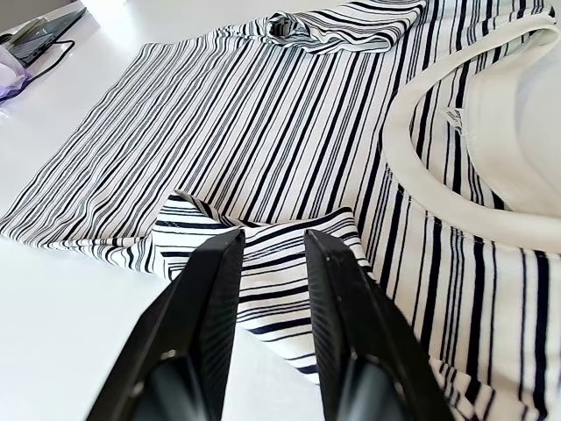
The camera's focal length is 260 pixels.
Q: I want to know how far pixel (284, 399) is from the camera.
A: about 12.9 cm
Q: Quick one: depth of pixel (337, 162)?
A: about 19.3 cm
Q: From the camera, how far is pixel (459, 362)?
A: about 11.6 cm
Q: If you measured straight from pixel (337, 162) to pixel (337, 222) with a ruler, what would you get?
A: about 5.9 cm
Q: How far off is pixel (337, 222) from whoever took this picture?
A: about 15.5 cm
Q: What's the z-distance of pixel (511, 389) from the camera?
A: about 10.5 cm
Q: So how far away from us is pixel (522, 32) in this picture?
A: about 18.0 cm
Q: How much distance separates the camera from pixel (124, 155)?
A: about 28.1 cm
